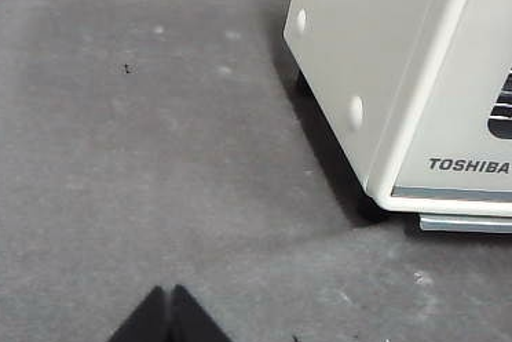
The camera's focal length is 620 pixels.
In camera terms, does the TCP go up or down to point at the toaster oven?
Up.
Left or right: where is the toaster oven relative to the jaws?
Right.
